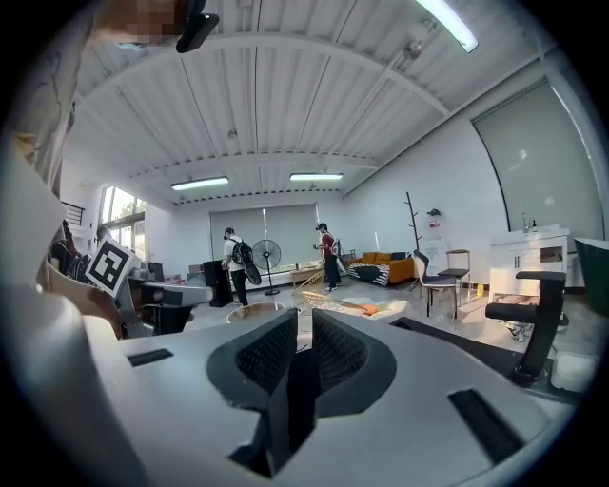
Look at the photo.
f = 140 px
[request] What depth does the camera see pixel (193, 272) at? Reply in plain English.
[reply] Its depth is about 360 centimetres.
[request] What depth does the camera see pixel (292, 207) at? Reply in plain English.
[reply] Its depth is about 457 centimetres.
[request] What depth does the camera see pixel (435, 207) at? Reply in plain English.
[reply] Its depth is about 204 centimetres.
